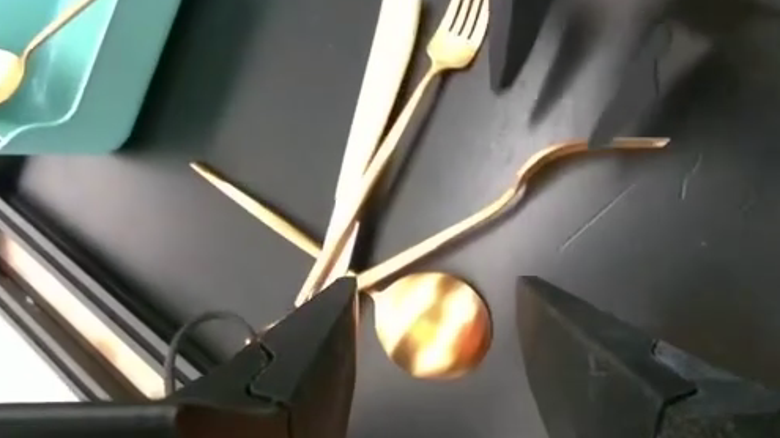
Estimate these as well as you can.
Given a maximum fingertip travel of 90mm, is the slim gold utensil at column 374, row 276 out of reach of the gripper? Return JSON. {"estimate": true}
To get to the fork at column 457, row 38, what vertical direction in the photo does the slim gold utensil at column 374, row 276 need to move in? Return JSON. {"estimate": "up"}
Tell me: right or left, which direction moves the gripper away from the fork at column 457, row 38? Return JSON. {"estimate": "left"}
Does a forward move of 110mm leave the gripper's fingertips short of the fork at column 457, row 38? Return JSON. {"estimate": true}
